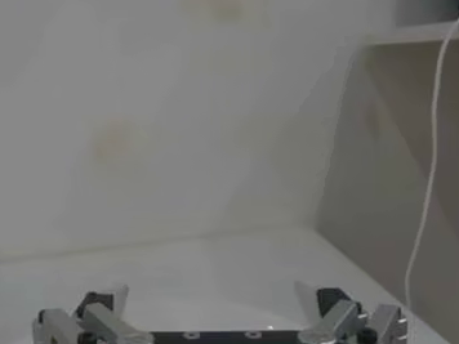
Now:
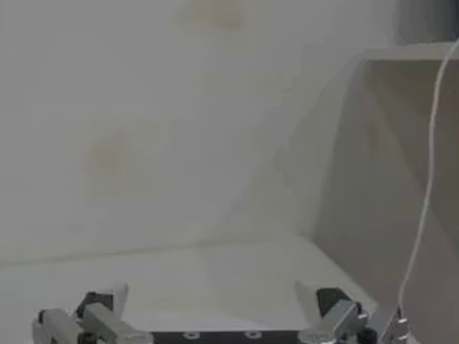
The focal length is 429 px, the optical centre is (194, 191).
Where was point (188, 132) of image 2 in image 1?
[188, 122]
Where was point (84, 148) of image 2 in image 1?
[83, 141]
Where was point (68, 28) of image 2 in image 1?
[64, 19]
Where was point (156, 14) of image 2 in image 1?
[152, 3]
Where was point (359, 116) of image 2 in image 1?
[359, 102]
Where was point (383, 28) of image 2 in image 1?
[382, 13]
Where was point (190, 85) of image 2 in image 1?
[188, 74]
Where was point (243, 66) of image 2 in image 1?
[241, 54]
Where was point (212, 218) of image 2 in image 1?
[213, 209]
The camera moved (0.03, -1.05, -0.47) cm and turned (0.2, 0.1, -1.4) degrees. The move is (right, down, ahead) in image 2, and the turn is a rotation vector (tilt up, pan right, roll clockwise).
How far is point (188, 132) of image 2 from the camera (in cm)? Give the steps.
In image 1: (188, 122)
Lens distortion: small
With the camera's turn undone = (188, 122) rotated by (-0.2, -0.1, 1.4) degrees = (189, 123)
Disparity in y = 123 − 132 = -9 px, too small to triangulate
Depth ≈ 55.8 cm
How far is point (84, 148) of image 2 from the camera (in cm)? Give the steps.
In image 1: (83, 141)
Lens distortion: small
With the camera's turn undone = (83, 141) rotated by (-0.2, -0.1, 1.4) degrees = (83, 140)
Disparity in y = 140 − 148 = -8 px, too small to triangulate
Depth ≈ 53.9 cm
